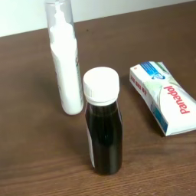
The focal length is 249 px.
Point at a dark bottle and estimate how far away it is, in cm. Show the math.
Location: (103, 124)
Endpoints: (86, 121), (121, 119)
Size in pixels = √((121 - 86)² + (121 - 119)²) = 35 px
Actual size ≈ 3.2 cm
Depth = focal length × actual size / size in pixels = 249 × 3.2 / 35 = 22.8 cm
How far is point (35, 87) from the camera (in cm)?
40.4
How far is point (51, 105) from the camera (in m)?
0.366
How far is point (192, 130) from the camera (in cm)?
30.0
